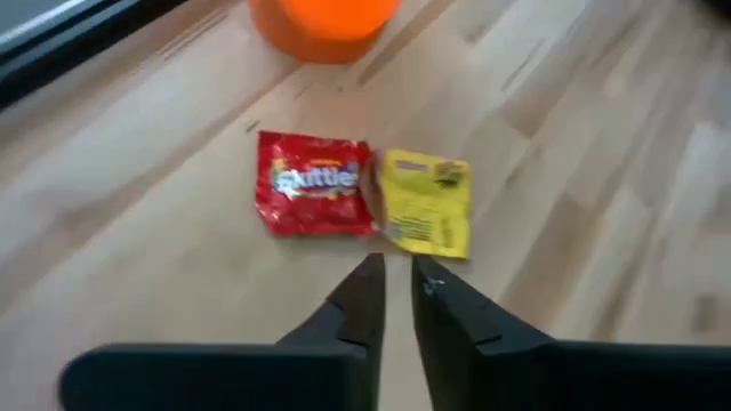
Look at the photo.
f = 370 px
If this photo were rotated 180 degrees, would the red candy packet at (311,203) end up to the left or right of the yellow packet at (425,183)?
Answer:
Right.
Cutting a strip off one side of this photo to lose the yellow packet at (425,183) but keep the red candy packet at (311,203), which side should I cut, right or left?
Answer:
Right.
